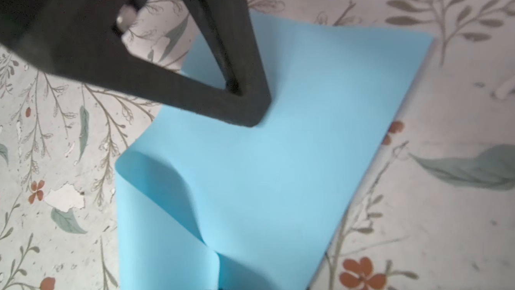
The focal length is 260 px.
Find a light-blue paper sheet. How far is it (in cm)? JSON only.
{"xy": [234, 199], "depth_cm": 10.8}
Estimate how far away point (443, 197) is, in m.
0.083
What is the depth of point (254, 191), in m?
0.105
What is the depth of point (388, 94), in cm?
9.6
